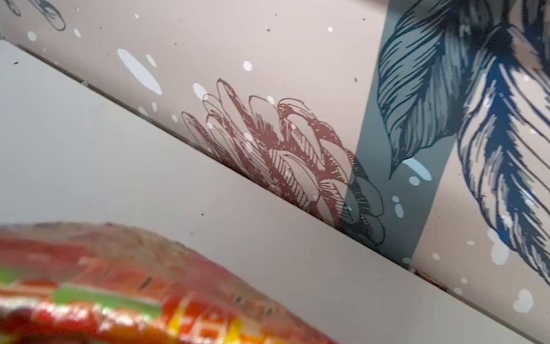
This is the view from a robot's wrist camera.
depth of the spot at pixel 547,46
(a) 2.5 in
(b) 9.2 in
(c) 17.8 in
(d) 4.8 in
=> (b)
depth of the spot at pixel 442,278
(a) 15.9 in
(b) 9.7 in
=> (a)
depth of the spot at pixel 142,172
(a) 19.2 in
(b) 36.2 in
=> (a)
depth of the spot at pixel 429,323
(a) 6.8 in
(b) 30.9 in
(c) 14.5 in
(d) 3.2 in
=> (c)
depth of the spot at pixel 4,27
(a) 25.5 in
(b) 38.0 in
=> (a)
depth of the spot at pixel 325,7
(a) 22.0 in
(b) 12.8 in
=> (b)
